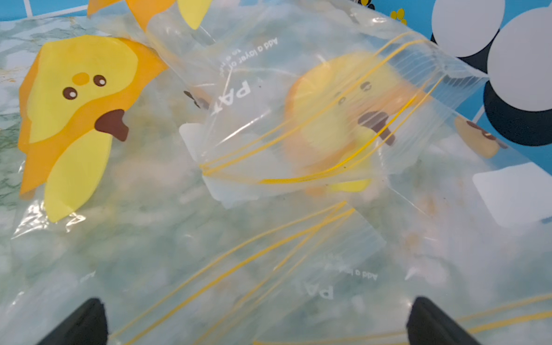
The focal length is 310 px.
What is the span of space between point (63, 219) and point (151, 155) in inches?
2.90

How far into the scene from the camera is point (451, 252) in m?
0.215

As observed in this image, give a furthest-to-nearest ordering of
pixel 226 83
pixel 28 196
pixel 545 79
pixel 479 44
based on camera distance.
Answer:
pixel 479 44
pixel 545 79
pixel 28 196
pixel 226 83

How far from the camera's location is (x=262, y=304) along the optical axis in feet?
0.573

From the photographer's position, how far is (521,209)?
0.162 m

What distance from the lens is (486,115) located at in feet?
1.075

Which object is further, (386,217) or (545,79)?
(545,79)

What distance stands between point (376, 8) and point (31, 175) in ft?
1.483

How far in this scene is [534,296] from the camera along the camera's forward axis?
0.206 metres

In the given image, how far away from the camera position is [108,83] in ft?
0.593

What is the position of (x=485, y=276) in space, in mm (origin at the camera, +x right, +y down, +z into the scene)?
(125, 57, 208)

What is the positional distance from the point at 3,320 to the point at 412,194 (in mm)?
253

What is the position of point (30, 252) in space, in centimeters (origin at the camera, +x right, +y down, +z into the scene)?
(-13.7, 4.2, 16.7)

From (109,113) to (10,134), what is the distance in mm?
100

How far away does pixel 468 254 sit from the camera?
216 mm

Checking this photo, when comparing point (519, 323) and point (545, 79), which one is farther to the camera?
point (545, 79)

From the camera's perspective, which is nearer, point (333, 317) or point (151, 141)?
point (333, 317)

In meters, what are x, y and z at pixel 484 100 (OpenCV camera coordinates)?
(0.206, -0.069, 0.327)

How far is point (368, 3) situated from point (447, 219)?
0.346m

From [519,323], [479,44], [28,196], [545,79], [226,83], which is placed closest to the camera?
[226,83]

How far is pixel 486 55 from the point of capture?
1.038 feet

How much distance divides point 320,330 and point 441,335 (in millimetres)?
94

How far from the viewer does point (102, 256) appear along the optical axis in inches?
6.83
